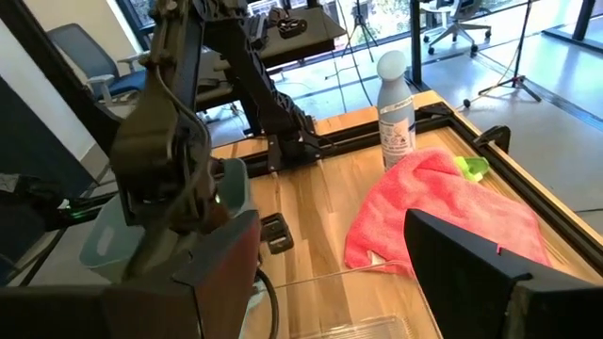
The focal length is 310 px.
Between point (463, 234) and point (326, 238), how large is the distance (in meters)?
0.47

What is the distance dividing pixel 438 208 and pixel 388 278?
0.14 m

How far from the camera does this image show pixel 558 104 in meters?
2.07

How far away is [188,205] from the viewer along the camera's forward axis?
278 millimetres

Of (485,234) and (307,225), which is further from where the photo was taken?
(307,225)

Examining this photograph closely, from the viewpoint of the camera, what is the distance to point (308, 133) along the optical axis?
2.383 feet

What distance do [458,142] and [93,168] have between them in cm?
336.2

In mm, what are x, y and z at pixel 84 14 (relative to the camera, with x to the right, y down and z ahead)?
(-2151, -1488, 2908)

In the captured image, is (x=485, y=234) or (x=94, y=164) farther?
(x=94, y=164)

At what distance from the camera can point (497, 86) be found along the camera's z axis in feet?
7.95

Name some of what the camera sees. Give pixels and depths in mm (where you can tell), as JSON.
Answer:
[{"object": "pale blue bottle", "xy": [397, 112], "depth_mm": 487}, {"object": "grey tub", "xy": [113, 234], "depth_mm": 527}, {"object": "pink towel", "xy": [439, 212]}, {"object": "wooden table", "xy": [312, 203], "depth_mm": 613}]

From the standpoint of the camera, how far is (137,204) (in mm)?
287

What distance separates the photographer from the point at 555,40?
283.6cm

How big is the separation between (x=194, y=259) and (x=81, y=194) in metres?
3.17

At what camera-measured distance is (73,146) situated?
2.90 m

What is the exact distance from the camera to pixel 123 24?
3.11 meters

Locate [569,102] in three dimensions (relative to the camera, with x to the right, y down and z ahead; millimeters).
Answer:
(1793, -458, 2070)

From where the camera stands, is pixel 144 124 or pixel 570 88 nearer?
pixel 144 124
